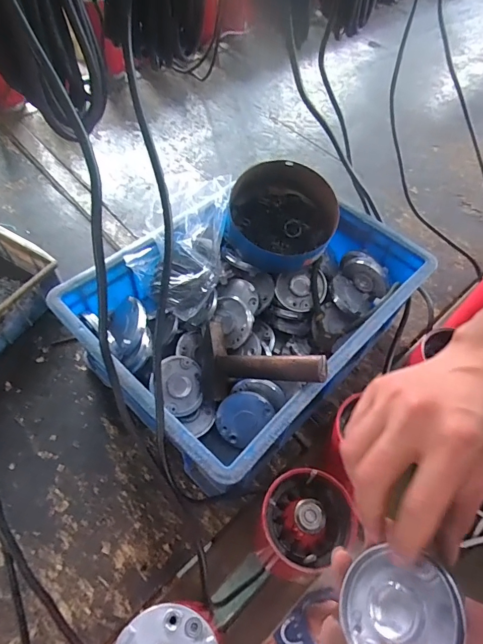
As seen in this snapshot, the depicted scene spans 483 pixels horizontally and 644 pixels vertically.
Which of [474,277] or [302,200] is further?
[474,277]

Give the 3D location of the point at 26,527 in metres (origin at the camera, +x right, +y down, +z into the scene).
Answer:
(-0.248, 0.237, 0.454)

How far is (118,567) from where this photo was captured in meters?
0.44

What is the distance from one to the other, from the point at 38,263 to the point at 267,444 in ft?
1.48

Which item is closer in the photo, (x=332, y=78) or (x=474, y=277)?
(x=474, y=277)

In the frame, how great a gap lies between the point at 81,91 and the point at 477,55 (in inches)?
57.00

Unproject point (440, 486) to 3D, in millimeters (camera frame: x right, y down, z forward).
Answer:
(110, 90, 217)

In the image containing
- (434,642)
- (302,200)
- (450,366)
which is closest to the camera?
(434,642)

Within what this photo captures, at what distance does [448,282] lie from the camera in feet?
2.27

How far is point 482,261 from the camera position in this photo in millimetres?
732

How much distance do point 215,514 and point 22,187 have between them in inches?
27.36

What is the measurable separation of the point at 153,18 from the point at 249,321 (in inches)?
13.25

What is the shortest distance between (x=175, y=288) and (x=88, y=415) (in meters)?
0.21

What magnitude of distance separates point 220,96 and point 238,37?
0.28 m

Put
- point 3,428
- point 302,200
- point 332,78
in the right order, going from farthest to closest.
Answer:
point 332,78
point 302,200
point 3,428

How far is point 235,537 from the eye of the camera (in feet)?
1.52

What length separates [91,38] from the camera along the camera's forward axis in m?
0.29

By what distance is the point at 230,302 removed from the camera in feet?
1.77

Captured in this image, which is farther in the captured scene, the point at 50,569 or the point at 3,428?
the point at 3,428

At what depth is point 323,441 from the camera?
53.1cm

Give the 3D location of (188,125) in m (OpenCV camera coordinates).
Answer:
(-0.122, -0.457, 0.914)

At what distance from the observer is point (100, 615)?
1.351 feet

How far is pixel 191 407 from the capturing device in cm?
50.4
